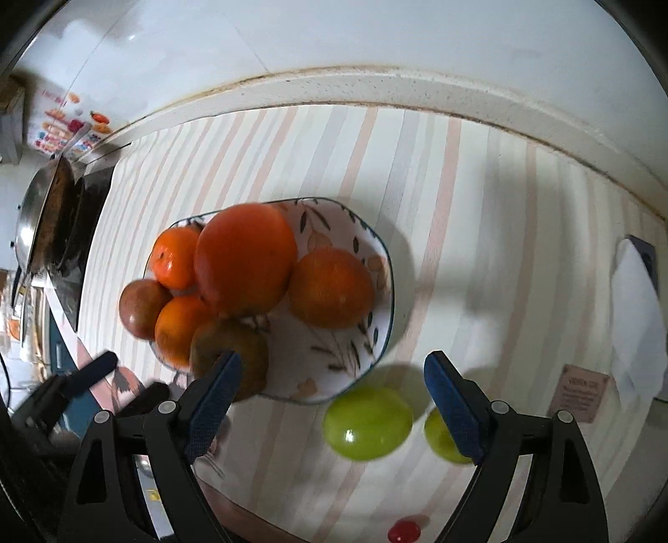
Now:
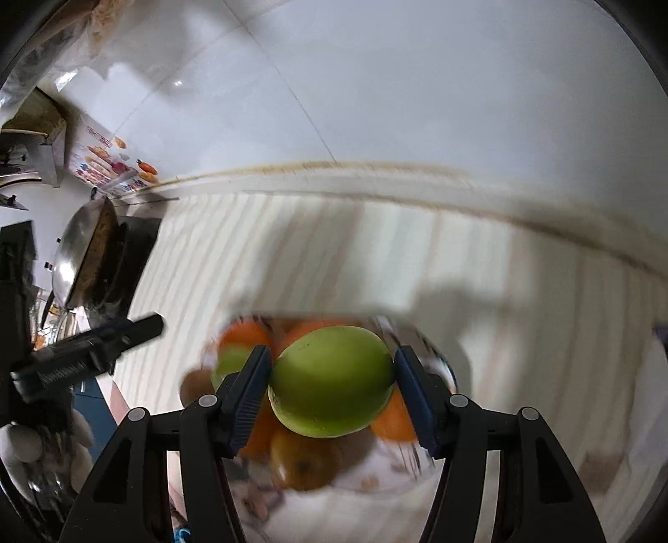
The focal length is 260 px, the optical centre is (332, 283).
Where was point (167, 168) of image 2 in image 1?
[118, 114]
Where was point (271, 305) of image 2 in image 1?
[205, 211]
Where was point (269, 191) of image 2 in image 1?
[211, 115]
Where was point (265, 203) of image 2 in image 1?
[206, 126]
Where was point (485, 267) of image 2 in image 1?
[419, 152]
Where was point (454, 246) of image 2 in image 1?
[385, 135]
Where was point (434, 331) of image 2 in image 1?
[365, 213]
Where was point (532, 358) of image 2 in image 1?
[482, 243]
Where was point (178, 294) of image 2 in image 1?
[127, 228]
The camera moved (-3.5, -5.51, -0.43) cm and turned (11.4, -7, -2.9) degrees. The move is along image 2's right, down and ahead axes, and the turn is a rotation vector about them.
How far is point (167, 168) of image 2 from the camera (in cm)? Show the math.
In image 1: (118, 114)
Lens distortion: too large to triangulate
Estimated depth ~ 38.8 cm
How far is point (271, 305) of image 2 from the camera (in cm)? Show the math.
In image 1: (205, 211)
Lens distortion: too large to triangulate
Estimated depth ~ 28.6 cm
